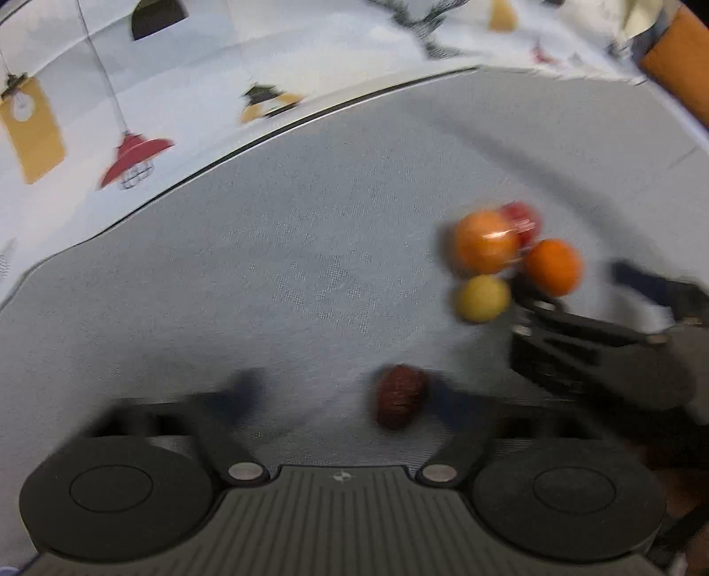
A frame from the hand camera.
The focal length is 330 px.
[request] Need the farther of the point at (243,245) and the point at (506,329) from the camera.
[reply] point at (243,245)
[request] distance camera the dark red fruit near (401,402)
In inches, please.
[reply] 5.5
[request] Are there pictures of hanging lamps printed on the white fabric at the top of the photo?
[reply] Yes, there are.
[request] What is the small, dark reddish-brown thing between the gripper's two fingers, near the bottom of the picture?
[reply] It is a small, oval, dark reddish-brown object that looks like a fruit.
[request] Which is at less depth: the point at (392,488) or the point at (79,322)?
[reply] point at (392,488)
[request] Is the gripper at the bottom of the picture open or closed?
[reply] It is open.
